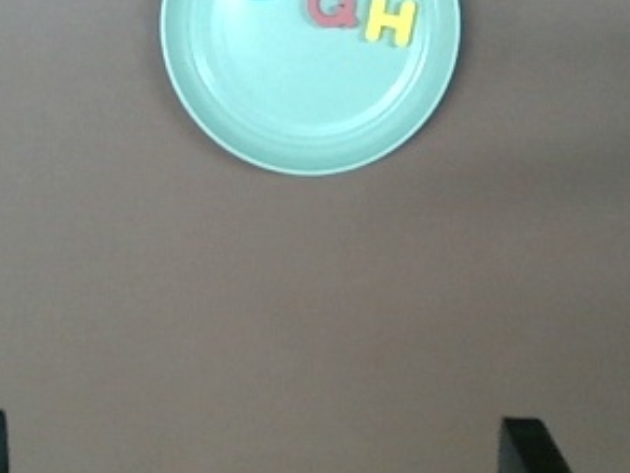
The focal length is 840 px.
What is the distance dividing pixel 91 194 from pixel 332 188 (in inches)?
6.94

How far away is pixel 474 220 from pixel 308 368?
170 millimetres

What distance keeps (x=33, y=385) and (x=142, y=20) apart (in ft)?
0.97

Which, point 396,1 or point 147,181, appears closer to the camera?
point 396,1

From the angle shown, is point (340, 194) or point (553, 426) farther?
point (553, 426)

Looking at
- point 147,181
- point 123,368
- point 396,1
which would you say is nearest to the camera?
point 396,1

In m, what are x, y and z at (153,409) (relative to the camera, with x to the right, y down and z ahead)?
(-0.126, 0.133, 0.665)

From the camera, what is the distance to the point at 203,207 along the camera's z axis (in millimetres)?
613

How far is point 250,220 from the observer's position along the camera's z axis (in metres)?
0.62

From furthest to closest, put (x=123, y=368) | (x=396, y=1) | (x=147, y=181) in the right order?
(x=123, y=368) → (x=147, y=181) → (x=396, y=1)

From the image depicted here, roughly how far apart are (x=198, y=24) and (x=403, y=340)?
28.0cm

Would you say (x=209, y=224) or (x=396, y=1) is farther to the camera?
(x=209, y=224)

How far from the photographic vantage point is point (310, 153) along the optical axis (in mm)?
583

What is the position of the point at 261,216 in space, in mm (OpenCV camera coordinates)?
(-40, -16, 614)

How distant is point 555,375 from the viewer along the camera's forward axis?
655 mm

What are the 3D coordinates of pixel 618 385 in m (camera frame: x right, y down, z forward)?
(0.233, 0.114, 0.658)

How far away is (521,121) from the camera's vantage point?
0.59 m

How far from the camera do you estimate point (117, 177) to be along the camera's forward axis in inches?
23.83

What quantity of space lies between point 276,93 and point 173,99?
0.07 meters

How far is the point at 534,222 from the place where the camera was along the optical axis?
0.62m

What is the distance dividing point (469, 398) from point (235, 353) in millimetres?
184

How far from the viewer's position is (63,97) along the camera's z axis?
1.924 feet

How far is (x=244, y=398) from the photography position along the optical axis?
2.170ft
